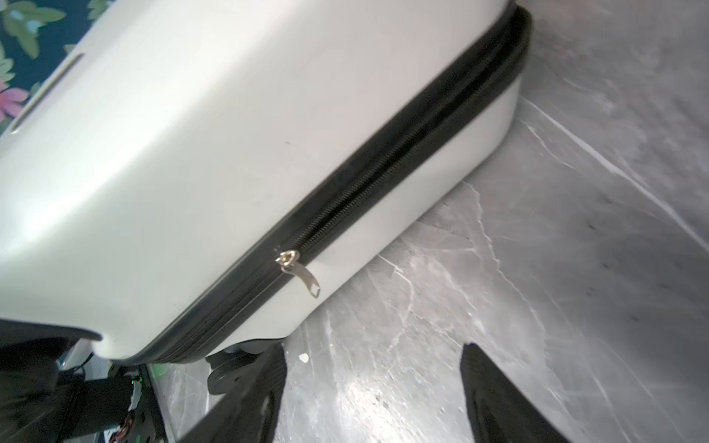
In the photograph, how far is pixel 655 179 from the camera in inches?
7.12

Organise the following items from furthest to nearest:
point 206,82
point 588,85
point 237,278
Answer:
point 588,85, point 237,278, point 206,82

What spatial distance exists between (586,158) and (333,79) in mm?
221

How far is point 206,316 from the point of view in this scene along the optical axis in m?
0.155

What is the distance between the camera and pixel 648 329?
0.523 ft

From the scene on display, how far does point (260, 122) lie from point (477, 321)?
0.681 ft

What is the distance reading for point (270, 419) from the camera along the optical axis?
0.267 ft

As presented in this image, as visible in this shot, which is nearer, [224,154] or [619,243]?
[224,154]

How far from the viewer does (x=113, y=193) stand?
9.6 cm

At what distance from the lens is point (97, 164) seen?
97 mm

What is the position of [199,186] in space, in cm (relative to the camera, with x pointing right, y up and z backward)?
(-7.3, 1.1, -10.7)

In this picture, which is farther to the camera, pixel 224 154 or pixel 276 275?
pixel 276 275

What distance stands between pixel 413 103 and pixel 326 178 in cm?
5.6

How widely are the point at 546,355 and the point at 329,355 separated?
19.3 centimetres

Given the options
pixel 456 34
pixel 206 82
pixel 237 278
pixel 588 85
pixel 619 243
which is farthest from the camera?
pixel 588 85

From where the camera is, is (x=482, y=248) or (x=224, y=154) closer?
(x=224, y=154)

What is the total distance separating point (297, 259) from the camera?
0.152 meters

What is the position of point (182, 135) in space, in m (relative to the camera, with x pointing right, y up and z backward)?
(-0.071, 0.028, -0.094)

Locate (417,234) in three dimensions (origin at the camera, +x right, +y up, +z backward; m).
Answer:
(0.049, -0.020, -0.256)

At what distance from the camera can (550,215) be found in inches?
8.08

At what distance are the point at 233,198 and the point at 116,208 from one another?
0.042 metres

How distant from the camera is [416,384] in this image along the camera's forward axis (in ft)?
0.699

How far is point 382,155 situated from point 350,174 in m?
0.020
